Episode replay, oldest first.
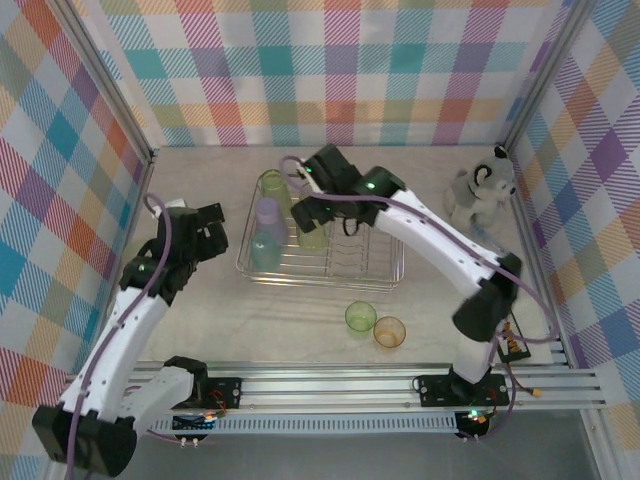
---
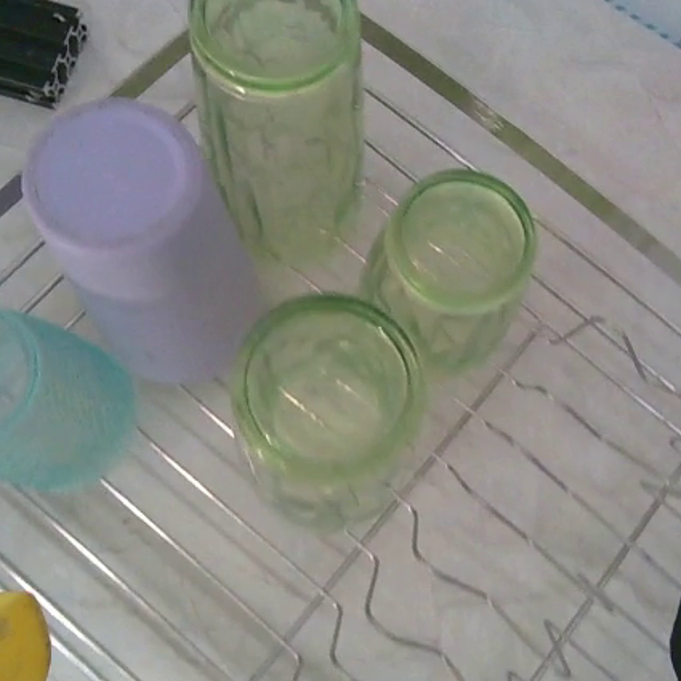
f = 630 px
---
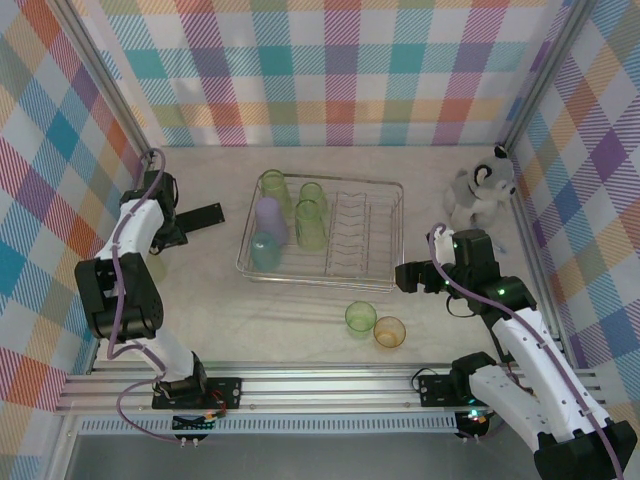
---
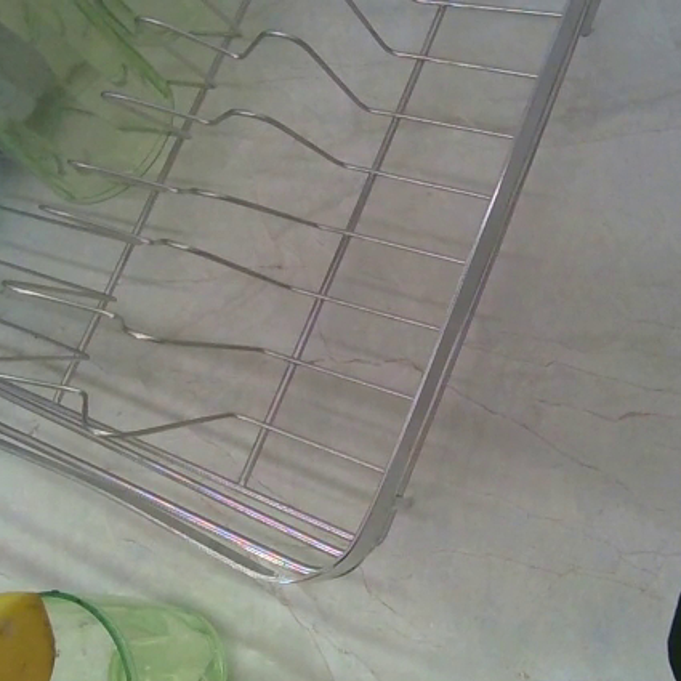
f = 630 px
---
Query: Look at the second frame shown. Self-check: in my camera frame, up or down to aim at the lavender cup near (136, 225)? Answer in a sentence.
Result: Going by the hand-eye camera, the hand must shift toward the lavender cup near (136, 225) up.
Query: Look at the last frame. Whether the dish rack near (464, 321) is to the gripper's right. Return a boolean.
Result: True
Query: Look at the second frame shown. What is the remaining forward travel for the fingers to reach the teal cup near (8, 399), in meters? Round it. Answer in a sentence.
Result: Looking down the gripper's axis, the fingertips are behind the teal cup near (8, 399) by 0.13 m.
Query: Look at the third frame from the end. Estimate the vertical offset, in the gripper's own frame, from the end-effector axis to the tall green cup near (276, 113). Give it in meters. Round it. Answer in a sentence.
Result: The TCP, moving up or down in the tool frame to center on the tall green cup near (276, 113), needs to go 0.06 m up.
